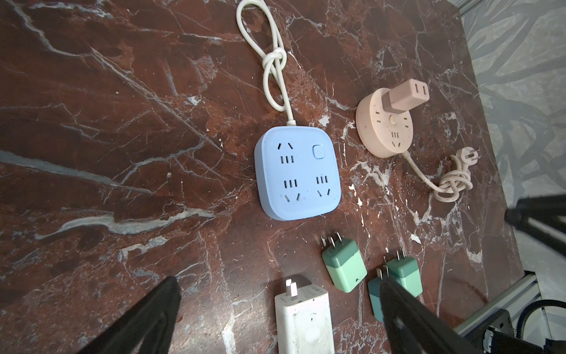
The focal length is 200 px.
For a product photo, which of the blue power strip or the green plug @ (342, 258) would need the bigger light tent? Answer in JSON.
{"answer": "the blue power strip"}
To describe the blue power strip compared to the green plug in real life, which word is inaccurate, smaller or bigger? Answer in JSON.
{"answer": "smaller"}
